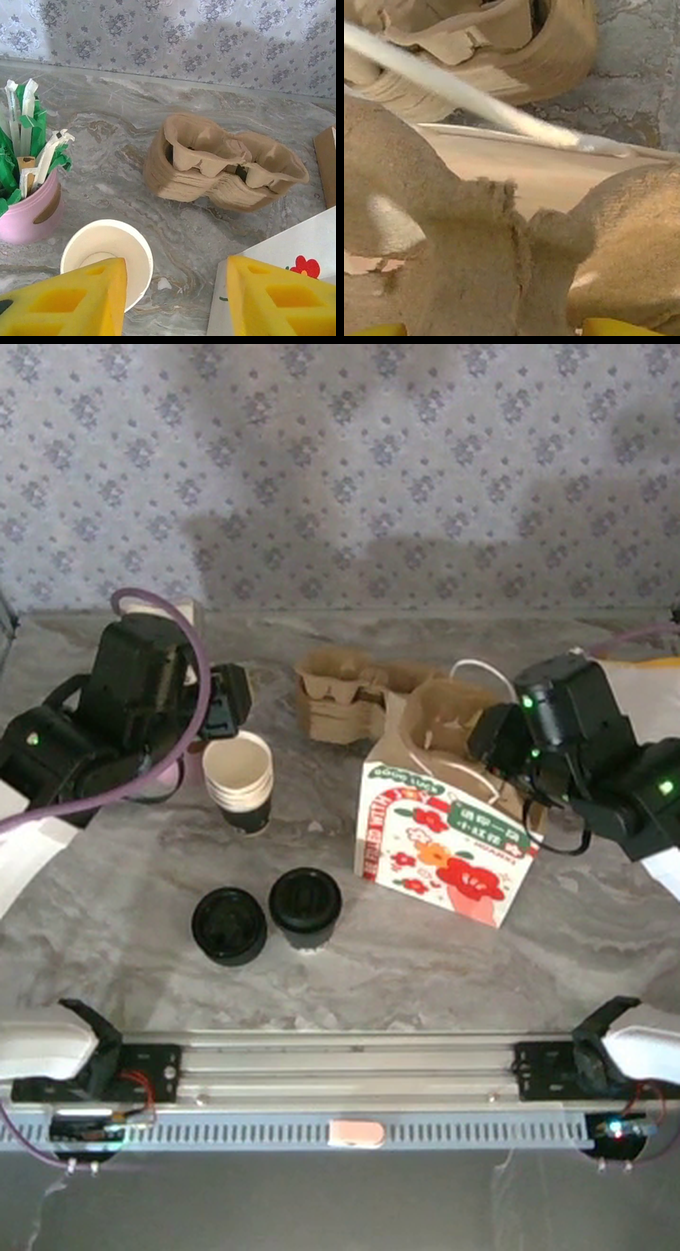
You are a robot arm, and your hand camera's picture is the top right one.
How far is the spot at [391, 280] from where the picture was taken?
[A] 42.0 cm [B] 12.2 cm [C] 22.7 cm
B
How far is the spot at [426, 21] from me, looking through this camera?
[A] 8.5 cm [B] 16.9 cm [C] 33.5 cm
C
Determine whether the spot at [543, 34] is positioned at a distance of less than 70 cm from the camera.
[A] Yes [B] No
A
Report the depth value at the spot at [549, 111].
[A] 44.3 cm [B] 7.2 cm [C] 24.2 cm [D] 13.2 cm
A
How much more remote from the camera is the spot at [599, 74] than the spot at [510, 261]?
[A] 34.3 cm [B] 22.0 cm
A
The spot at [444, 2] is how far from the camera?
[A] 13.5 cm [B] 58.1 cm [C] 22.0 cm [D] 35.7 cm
D
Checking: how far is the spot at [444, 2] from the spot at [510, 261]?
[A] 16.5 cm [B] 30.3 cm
B
